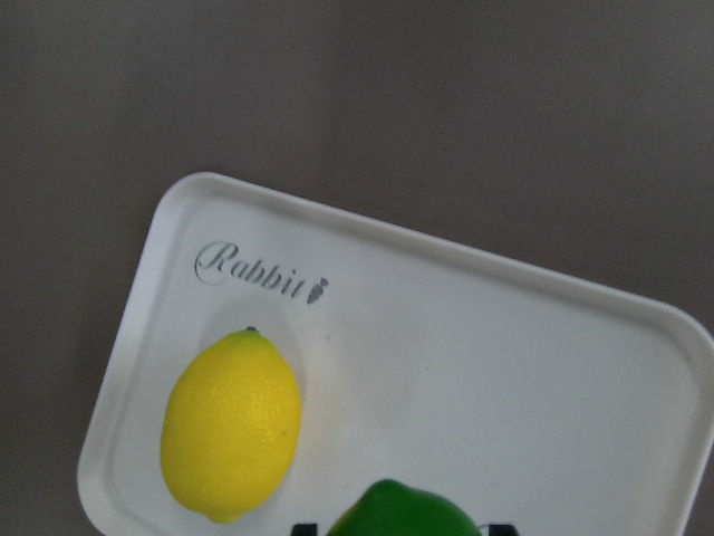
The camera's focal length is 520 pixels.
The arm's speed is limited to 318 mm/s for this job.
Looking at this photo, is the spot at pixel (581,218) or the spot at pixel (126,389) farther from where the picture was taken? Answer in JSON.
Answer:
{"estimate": "spot at pixel (126,389)"}
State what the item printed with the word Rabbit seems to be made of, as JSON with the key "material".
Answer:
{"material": "plastic"}
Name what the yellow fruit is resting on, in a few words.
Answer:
On a white tray
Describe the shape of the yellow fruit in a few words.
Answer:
Oval with a slightly pointed end
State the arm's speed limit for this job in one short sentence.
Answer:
The arm's speed limit is 318 mm/s.
